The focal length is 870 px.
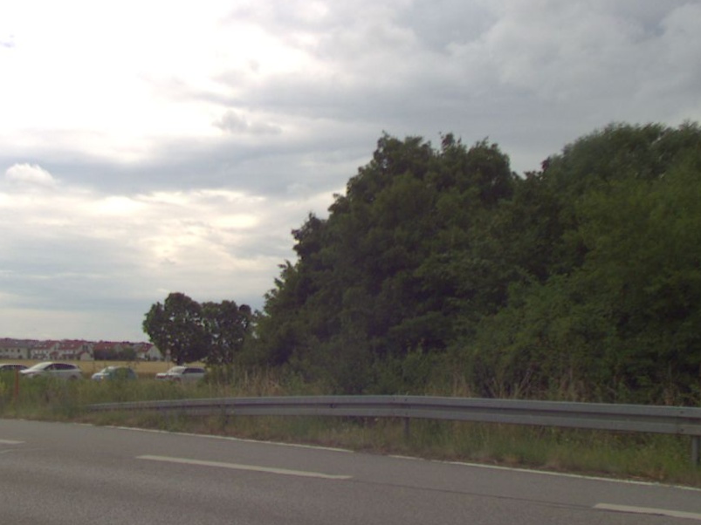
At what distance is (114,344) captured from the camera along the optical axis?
2117 cm

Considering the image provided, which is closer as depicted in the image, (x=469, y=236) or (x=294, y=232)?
(x=469, y=236)

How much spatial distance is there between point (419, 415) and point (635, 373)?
5264mm

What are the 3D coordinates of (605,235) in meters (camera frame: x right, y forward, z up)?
(4.61, 17.00, 0.45)

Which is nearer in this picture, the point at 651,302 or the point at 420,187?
the point at 651,302

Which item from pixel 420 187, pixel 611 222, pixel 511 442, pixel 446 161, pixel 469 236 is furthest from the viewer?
pixel 446 161

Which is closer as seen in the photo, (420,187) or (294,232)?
(420,187)

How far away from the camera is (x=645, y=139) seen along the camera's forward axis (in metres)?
30.3

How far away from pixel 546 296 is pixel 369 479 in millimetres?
9290

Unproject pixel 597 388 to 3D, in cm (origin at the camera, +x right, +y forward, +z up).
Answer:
(434, 1623, -222)

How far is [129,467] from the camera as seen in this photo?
1033cm

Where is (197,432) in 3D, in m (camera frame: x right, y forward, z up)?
(-2.68, 14.98, -2.90)

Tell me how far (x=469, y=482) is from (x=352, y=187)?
71.2 feet

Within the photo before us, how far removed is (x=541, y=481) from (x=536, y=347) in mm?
7423

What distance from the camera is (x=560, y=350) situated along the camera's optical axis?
1654 cm

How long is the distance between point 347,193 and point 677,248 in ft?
58.0

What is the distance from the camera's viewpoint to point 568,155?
30.8m

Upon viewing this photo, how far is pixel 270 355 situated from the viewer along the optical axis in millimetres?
27733

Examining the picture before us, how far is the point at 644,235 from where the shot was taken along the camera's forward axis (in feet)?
54.7

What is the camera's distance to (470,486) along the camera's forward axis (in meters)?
9.24

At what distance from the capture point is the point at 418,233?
2677 centimetres

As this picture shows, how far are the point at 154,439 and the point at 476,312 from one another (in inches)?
350

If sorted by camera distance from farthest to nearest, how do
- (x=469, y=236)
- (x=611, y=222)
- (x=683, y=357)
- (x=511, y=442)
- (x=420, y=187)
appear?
(x=420, y=187) > (x=469, y=236) > (x=611, y=222) > (x=683, y=357) > (x=511, y=442)
